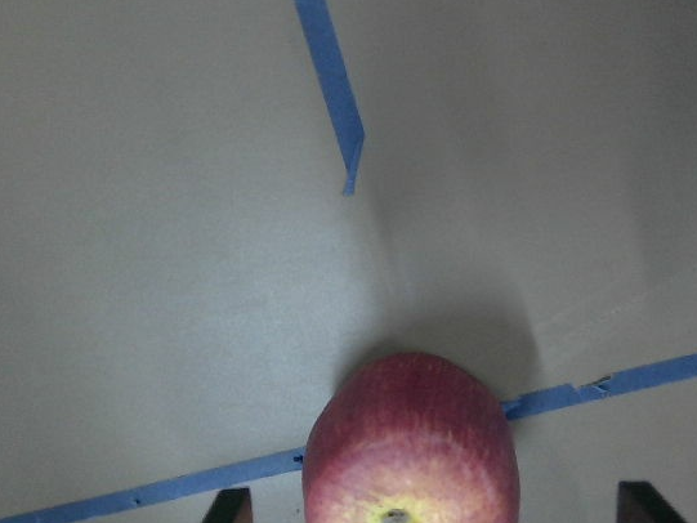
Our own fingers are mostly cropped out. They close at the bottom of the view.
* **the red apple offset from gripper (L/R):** left by 0.5 cm
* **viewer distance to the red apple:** 18.0 cm
